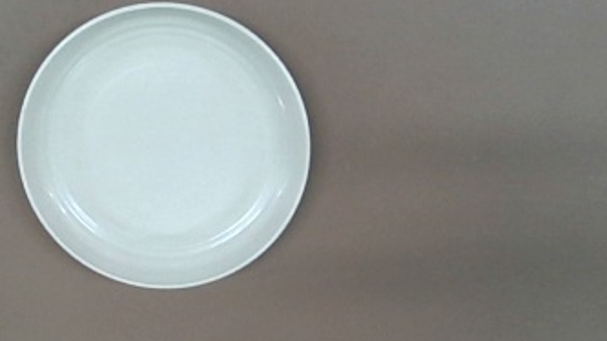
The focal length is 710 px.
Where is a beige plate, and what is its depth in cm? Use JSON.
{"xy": [164, 143], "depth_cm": 49.8}
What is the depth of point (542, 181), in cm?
52.0
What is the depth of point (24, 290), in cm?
53.7
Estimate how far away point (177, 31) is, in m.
0.47
